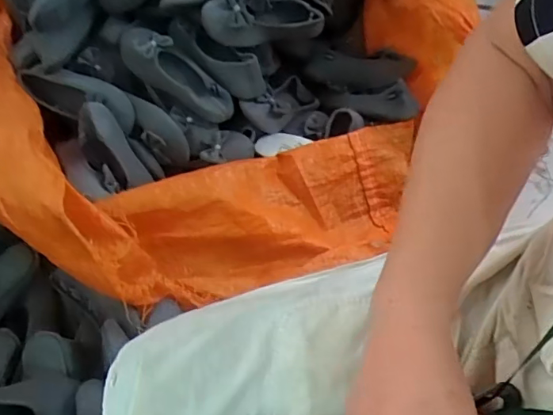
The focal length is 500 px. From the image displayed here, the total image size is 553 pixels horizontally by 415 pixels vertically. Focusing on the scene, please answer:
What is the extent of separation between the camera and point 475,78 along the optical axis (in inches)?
12.08

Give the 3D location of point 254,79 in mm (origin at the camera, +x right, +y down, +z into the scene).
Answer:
(-42, -245, 965)

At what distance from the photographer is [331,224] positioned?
2.956 ft

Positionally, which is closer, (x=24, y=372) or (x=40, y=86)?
(x=24, y=372)

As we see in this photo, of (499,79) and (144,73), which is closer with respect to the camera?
(499,79)

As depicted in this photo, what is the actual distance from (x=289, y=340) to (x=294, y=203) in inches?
20.81

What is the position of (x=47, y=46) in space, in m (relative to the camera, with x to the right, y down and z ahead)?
(-0.446, -0.313, 0.978)

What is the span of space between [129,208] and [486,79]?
0.615 m

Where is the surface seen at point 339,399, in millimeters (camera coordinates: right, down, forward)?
(44, 135, 354)

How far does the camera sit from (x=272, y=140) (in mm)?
997

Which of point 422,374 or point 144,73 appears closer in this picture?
point 422,374

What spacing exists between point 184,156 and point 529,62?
0.724 metres

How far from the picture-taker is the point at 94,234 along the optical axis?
30.16 inches

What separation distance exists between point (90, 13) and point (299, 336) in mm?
884

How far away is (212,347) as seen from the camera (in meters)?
0.369

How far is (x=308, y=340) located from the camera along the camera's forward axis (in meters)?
0.364

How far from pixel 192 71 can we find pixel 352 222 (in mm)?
415

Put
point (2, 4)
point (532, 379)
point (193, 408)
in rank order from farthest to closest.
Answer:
point (2, 4) → point (193, 408) → point (532, 379)

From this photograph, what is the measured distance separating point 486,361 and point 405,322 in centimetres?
12.9

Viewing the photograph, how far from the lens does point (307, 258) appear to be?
84.0 centimetres

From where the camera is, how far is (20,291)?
831 mm

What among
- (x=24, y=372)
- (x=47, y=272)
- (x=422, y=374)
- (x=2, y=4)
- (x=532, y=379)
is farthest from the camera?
(x=2, y=4)

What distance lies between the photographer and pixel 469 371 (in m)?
0.354
